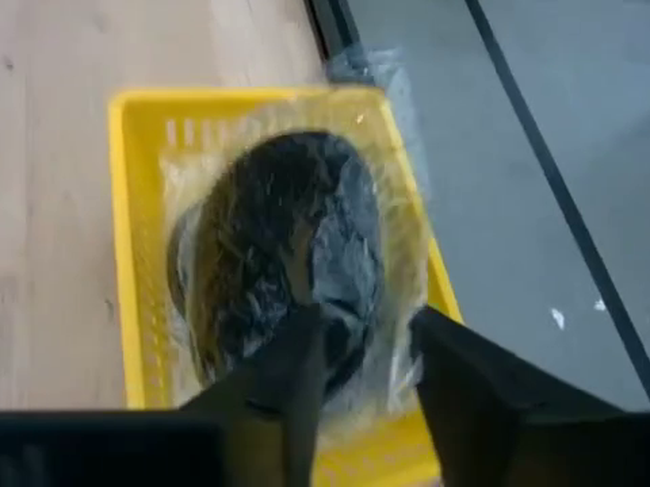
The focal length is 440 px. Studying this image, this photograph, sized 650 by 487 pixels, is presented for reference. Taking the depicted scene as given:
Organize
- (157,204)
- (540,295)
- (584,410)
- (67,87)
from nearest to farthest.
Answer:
1. (584,410)
2. (157,204)
3. (67,87)
4. (540,295)

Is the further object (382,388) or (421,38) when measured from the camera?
(421,38)

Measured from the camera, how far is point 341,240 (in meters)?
0.127

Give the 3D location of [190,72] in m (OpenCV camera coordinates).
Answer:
(-0.072, -0.091, 0.235)

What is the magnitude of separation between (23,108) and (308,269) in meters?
0.169

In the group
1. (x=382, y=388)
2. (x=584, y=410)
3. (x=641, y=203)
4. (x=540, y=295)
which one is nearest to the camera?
(x=584, y=410)

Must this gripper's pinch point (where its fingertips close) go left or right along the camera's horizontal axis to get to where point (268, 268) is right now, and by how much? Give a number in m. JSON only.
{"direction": "left", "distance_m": 0.026}

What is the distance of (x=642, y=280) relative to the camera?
4.127ft

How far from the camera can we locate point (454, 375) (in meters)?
0.078

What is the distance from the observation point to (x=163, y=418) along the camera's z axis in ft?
0.116

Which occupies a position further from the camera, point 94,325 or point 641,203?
point 641,203

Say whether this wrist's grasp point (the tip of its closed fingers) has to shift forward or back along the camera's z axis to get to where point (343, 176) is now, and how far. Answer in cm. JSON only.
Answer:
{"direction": "forward", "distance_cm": 2.1}

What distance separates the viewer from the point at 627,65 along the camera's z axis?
166.9 centimetres

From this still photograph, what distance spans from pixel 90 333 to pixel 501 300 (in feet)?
3.598

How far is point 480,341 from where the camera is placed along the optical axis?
0.082 meters

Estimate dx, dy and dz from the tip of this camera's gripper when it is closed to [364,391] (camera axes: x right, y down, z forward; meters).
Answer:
(0.002, 0.022, 0.013)

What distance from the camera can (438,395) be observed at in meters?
0.086

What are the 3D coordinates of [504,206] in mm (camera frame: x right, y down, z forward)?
(504, -104, 1246)

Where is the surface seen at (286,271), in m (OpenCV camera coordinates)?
(-0.011, 0.008, 0.129)

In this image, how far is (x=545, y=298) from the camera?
1148 millimetres

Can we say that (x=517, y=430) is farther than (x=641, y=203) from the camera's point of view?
No

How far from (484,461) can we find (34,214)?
19.3cm

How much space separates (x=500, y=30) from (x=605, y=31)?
0.525 m

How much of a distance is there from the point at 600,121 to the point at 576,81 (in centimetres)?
16.6

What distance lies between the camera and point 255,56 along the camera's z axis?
0.251m

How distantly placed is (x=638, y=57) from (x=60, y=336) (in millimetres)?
2163

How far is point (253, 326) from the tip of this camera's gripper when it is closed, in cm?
3.6
